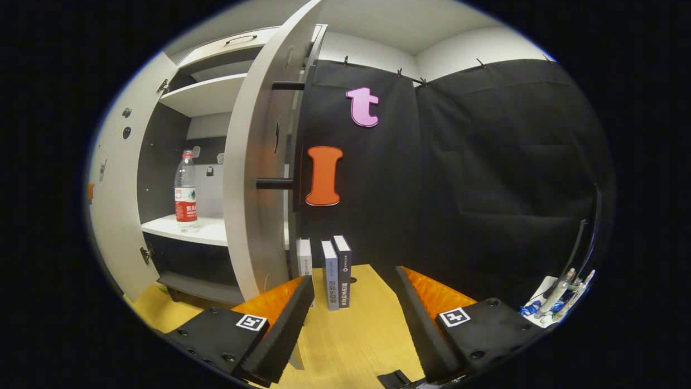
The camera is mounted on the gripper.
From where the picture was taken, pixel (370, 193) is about 88 centimetres away.
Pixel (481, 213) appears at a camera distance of 64 centimetres.
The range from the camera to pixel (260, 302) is 9 centimetres.
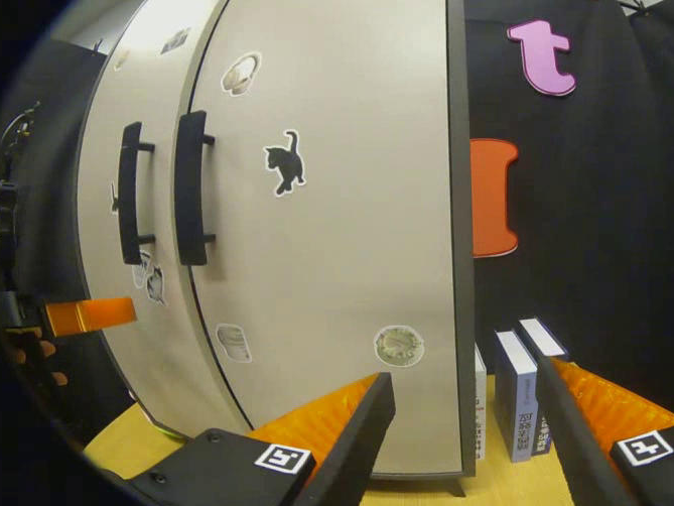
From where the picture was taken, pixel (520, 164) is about 64 centimetres away.
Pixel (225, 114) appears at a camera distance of 25 centimetres.
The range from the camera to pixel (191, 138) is 22 centimetres.
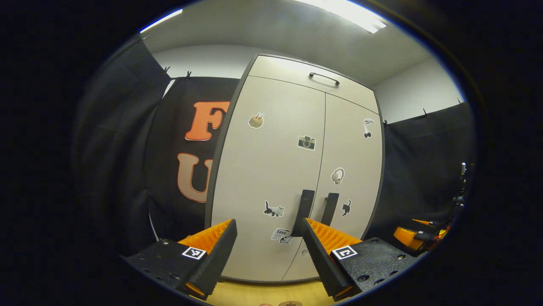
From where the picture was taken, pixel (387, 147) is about 56 centimetres away.
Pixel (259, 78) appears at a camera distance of 33 centimetres.
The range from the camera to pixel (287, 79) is 34 centimetres.
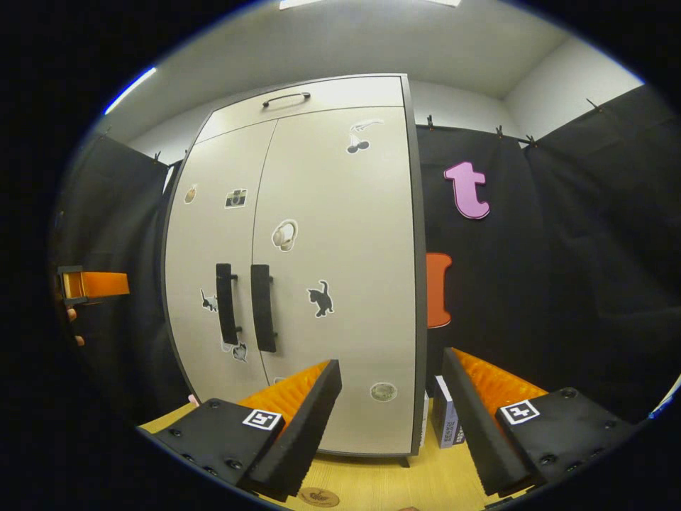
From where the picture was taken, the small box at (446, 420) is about 39 centimetres away.
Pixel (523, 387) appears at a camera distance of 6 centimetres.
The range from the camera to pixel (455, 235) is 76 centimetres.
